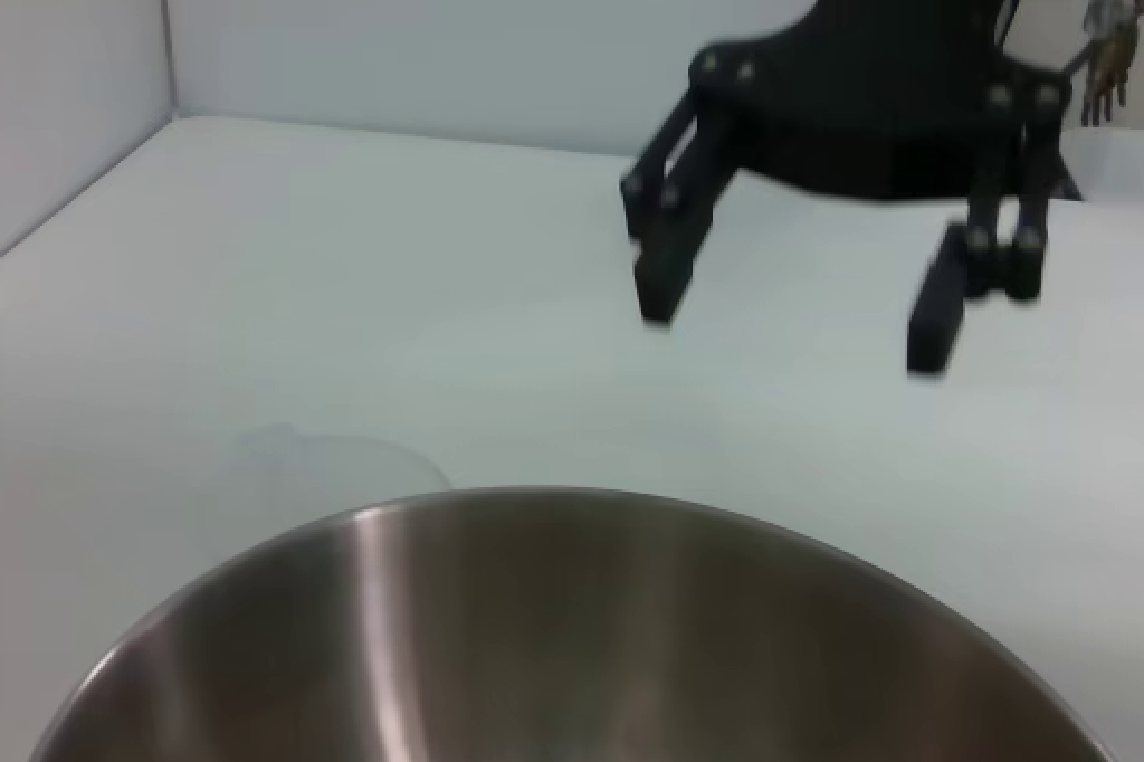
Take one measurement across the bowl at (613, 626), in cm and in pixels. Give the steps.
True size ≈ 21.2 cm
Opposite edges: (54, 722), (1078, 722)
Apparent size = 1078 − 54 = 1024 px
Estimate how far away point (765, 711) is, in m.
0.351
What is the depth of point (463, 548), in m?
0.362
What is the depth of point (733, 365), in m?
0.585
